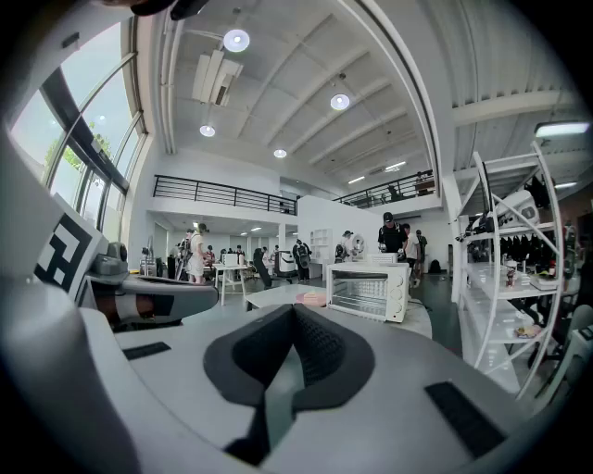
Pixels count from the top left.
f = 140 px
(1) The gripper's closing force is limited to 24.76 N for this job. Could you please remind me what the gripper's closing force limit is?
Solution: The gripper's closing force limit is 24.76 N.
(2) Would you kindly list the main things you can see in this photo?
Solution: I can see a dark gripper, a white toaster oven, white shelves, tables, several people, large windows, ceiling lights and a balcony with black railings.
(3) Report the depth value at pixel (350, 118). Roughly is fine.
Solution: Approx. 3.8 m
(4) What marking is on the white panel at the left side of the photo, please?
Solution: A black and white blocky square pattern
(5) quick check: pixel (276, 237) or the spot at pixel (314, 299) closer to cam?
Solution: The spot at pixel (314, 299)
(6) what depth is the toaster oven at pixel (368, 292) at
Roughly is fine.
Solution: Approx. 0.8 m
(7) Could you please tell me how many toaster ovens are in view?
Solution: There is one toaster oven in view.
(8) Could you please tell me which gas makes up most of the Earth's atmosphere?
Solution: Nitrogen makes up most of the Earth's atmosphere.
